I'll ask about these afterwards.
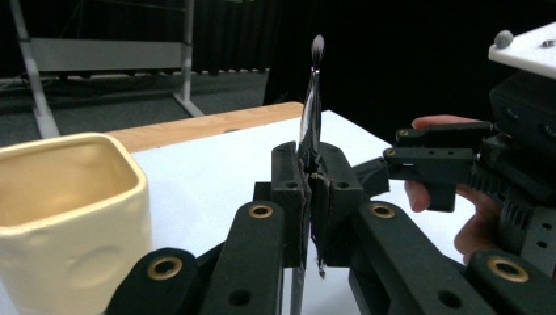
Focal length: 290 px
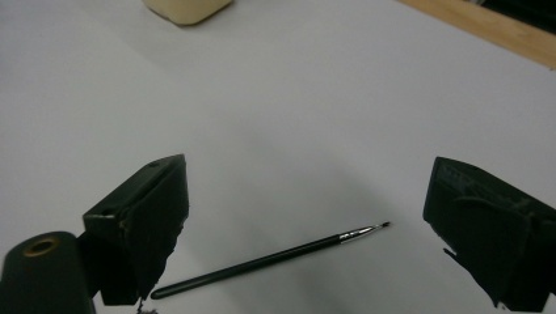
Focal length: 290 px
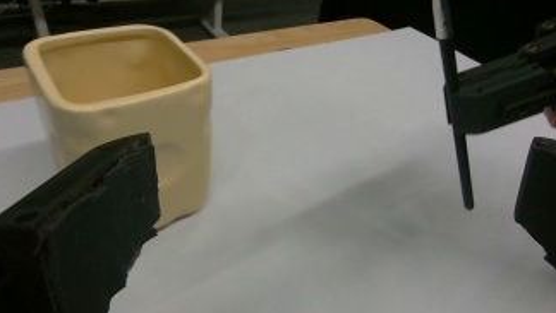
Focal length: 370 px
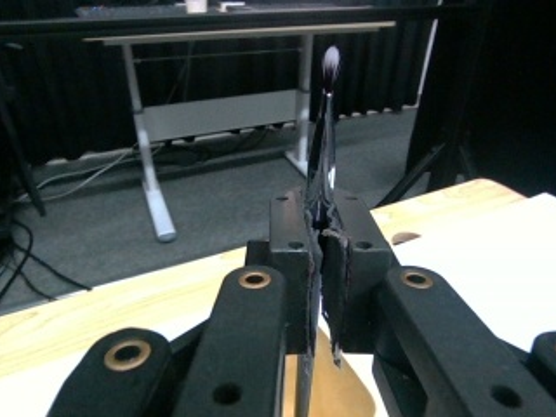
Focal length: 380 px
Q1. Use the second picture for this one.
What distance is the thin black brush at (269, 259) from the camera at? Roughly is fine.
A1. 17 cm

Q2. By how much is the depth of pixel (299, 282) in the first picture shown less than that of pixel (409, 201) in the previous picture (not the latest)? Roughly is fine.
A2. 22 cm

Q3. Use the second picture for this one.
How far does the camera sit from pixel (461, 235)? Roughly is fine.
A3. 8 cm

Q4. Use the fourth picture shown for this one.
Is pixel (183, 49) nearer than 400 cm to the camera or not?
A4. yes

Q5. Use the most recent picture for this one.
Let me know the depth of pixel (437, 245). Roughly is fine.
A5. 45 cm

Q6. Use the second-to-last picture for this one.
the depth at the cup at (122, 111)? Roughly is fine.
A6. 18 cm

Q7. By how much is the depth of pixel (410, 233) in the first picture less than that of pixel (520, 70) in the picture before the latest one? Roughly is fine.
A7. 9 cm

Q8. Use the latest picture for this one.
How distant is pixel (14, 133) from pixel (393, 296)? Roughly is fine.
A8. 144 cm

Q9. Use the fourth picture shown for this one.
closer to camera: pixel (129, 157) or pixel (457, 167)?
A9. pixel (457, 167)

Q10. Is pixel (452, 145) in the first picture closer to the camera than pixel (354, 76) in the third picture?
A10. yes

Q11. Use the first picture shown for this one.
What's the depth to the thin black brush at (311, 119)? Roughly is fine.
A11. 10 cm

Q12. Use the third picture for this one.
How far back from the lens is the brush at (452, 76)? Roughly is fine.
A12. 16 cm

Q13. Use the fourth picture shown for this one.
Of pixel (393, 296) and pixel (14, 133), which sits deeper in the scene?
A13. pixel (14, 133)

